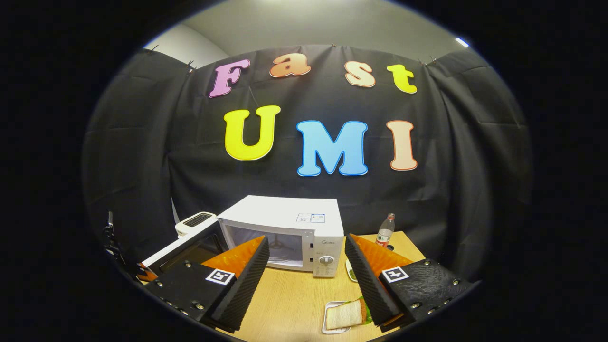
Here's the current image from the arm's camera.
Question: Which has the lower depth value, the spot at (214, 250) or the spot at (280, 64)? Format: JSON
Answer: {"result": "spot at (214, 250)"}

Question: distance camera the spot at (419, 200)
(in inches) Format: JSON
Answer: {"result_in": 26.5}

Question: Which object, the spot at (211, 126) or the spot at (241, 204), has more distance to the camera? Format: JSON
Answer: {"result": "spot at (211, 126)"}

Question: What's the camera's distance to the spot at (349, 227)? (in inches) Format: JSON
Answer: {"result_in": 29.1}

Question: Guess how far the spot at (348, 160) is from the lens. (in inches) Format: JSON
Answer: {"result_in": 27.8}

